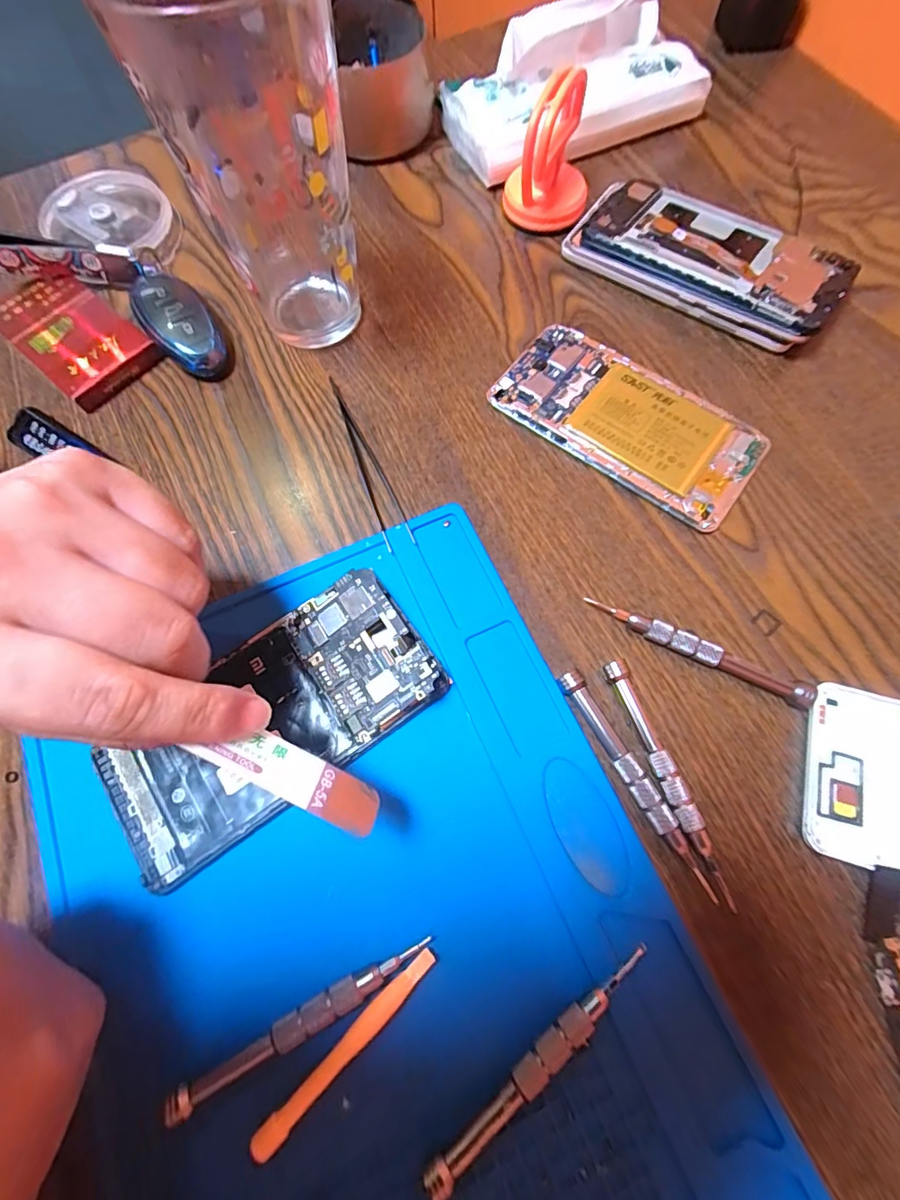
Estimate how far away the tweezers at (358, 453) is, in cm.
26.8
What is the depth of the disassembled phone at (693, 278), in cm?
29.8
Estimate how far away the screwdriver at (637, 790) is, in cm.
20.7
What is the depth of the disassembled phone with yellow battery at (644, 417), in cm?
26.8
